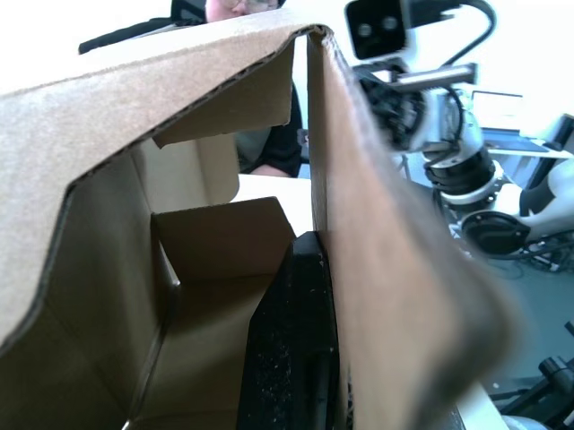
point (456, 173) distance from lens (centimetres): 35.5
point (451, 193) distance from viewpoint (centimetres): 37.3
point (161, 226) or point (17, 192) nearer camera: point (17, 192)
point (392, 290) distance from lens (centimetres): 4.5
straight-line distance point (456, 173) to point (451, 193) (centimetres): 2.7
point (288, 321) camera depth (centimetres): 6.1
